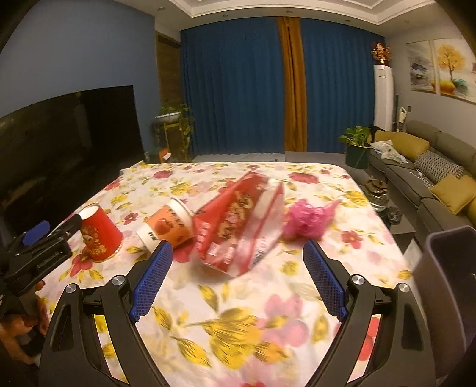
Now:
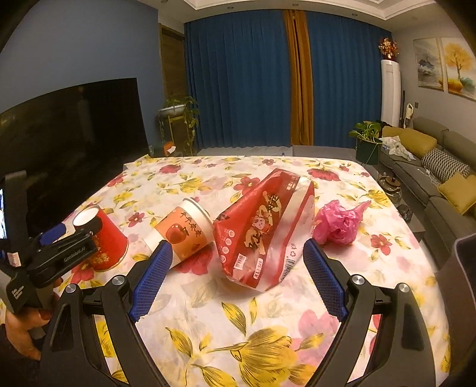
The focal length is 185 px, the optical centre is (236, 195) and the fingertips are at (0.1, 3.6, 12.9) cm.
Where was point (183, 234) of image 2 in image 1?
[169, 227]
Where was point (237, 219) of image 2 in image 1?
[212, 214]
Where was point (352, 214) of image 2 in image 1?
[319, 211]
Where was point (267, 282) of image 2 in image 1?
[237, 268]
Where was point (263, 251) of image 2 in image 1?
[235, 241]
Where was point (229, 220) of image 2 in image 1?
[205, 214]
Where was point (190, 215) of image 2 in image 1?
[175, 211]
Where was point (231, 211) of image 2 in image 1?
[207, 207]
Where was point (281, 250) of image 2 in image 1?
[252, 241]
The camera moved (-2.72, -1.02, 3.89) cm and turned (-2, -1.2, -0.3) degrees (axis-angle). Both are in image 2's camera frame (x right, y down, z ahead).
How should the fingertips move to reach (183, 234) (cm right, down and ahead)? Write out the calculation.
In image 1: (169, 227)
Lens distortion: small
With the camera's turn undone = (169, 227) rotated by (2, 1.2, 0.3) degrees = (174, 220)
Disparity in y = 220 − 234 = -14 px
Pixels from centre = 220 − 195 = 25 px
Depth = (focal length × move down − pixels from centre × move ahead) / disparity = (185 × (-1.02) − 25 × 3.89) / (-14) = (-188.7 − 97.25) / (-14) = -285.95 / (-14) = 20.4 cm
Right of the camera ≈ -6.1 cm
Down from the camera ≈ 4.6 cm
Offset = (right, down, depth) − fingertips = (-6.1, 4.6, 20.4) − (0.1, 3.6, 12.9) = (-6.2, 1.0, 7.5) cm
Between the fingers? no
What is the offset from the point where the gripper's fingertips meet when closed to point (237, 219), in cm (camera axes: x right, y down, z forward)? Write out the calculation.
In image 1: (212, 214)
Lens distortion: small
With the camera's turn undone = (212, 214) rotated by (2, 1.2, 0.3) degrees = (216, 207)
Disparity in x = 216 − 237 = -21 px
Pixels from centre = 216 − 236 = -20 px
Depth = (focal length × move right − pixels from centre × move ahead) / disparity = (185 × (-2.72) − (-20) × 3.89) / (-21) = (-503.2 − (-77.8)) / (-21) = -425.4 / (-21) = 20.3 cm
Right of the camera = (x − centre x) × depth / focal length = (237 − 236) × 20.3 / 185 = 0.1 cm
Down from the camera = (y − centre y) × depth / focal length = (219 − 195) × 20.3 / 185 = 2.6 cm
Offset = (right, down, depth) − fingertips = (0.1, 2.6, 20.3) − (0.1, 3.6, 12.9) = (0.0, -1.0, 7.4) cm
Between the fingers? no
